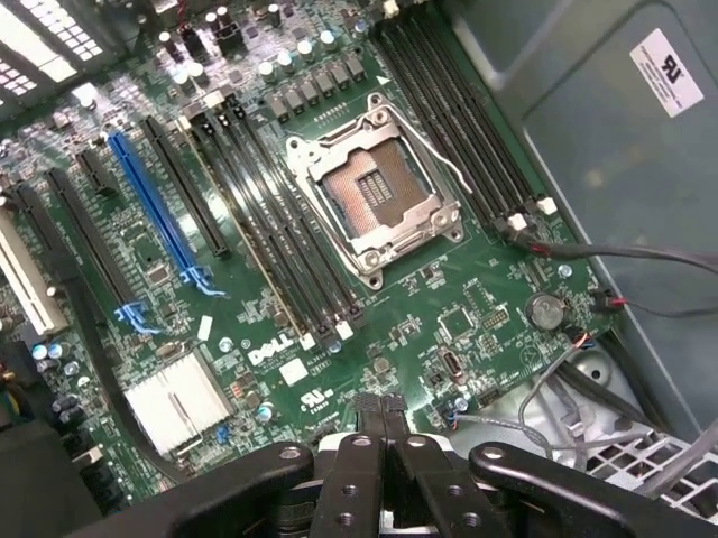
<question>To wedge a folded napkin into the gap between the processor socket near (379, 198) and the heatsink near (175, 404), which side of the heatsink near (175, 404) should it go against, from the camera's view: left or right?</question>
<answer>right</answer>
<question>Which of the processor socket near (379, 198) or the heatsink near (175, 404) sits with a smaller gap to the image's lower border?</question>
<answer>the heatsink</answer>
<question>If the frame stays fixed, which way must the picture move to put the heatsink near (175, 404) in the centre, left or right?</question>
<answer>right</answer>
